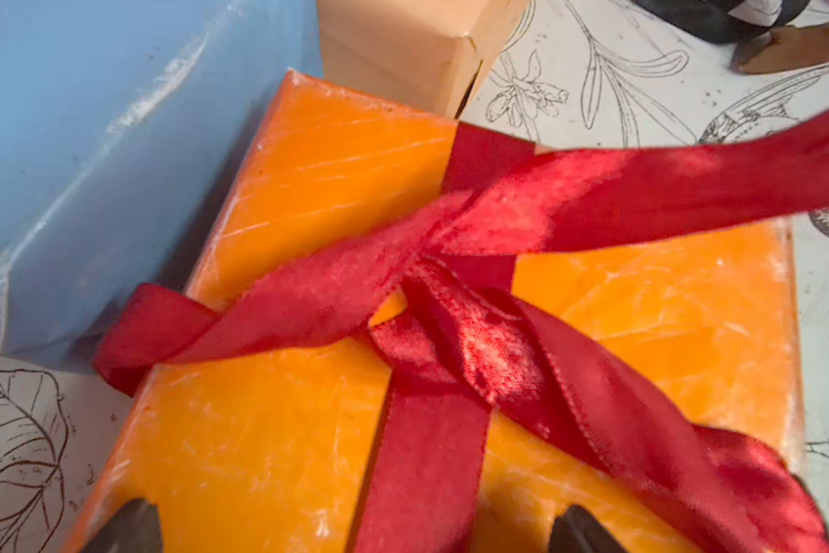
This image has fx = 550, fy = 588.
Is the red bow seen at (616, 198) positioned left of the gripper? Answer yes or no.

no

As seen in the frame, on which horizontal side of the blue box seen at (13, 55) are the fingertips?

right

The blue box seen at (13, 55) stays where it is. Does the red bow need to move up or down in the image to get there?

up

